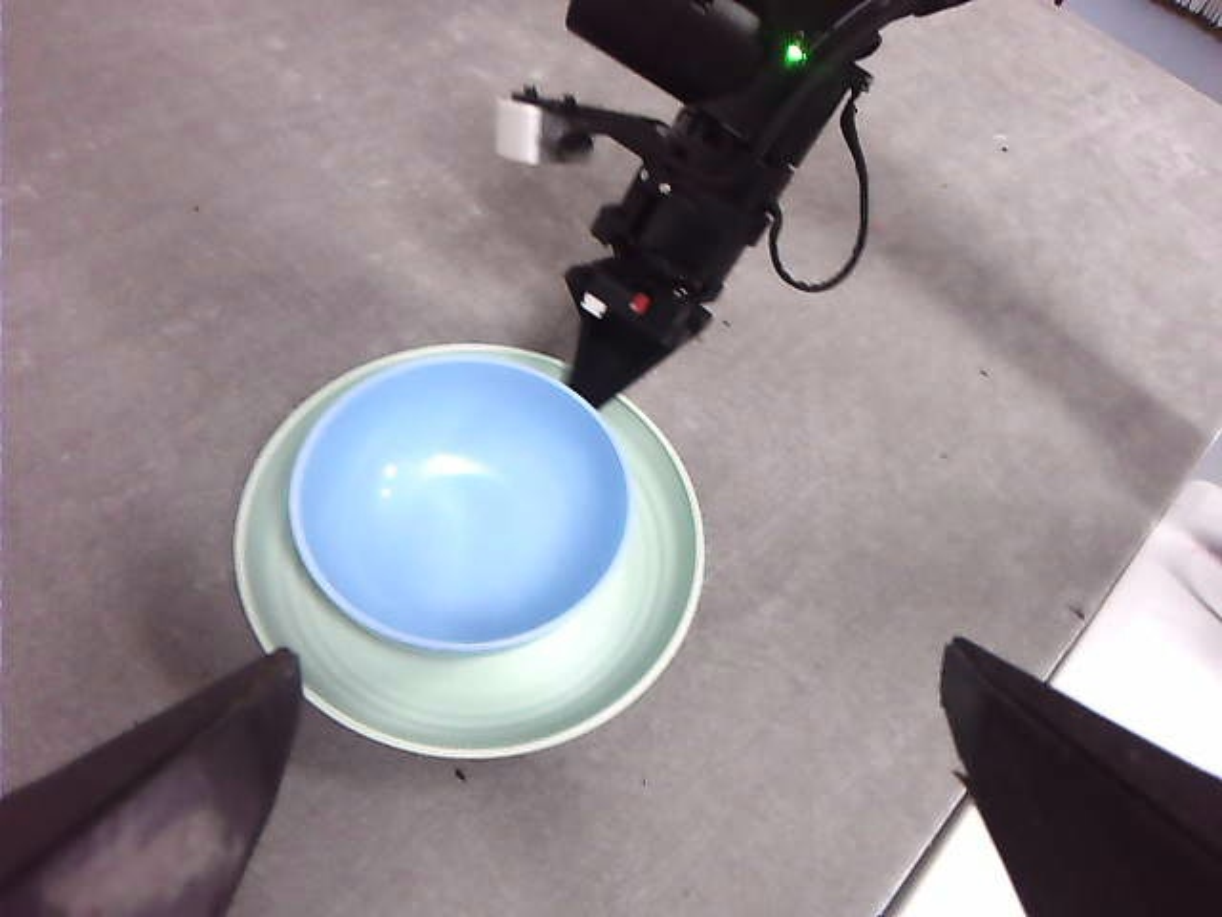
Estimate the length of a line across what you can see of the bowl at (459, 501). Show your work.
Real size ~ 13.1 cm
Edges: (349, 392), (568, 610)
Size in the image = sqrt((568 - 349)**2 + (610 - 392)**2) = 309 px
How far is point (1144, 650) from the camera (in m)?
0.44
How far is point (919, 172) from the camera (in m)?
0.65
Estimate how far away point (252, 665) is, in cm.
11.4
